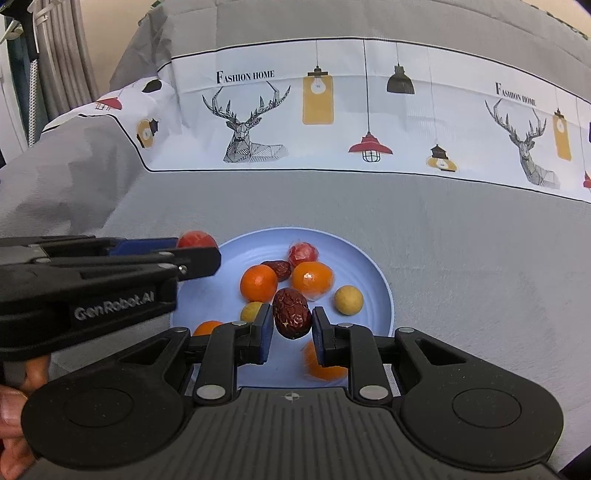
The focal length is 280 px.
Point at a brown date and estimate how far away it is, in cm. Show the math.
Pixel: (292, 315)
Opposite edges: (285, 288), (298, 338)
Apparent span = √((298 − 285)² + (338 − 288)²) = 52 px
True span ≈ 2.7 cm
Depth = focal length × true span ÷ apparent span = 280 × 2.7 ÷ 52 = 14.5 cm
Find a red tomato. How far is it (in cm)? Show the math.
Pixel: (300, 252)
Opposite edges: (288, 256), (316, 249)
Apparent span = √((316 − 288)² + (256 − 249)²) = 29 px
True span ≈ 2.9 cm
Depth = focal length × true span ÷ apparent span = 280 × 2.9 ÷ 29 = 28.0 cm
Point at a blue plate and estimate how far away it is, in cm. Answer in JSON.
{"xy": [214, 297], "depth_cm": 26.7}
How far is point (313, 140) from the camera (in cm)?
49.3
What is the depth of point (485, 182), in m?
0.398
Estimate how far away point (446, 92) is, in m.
0.433
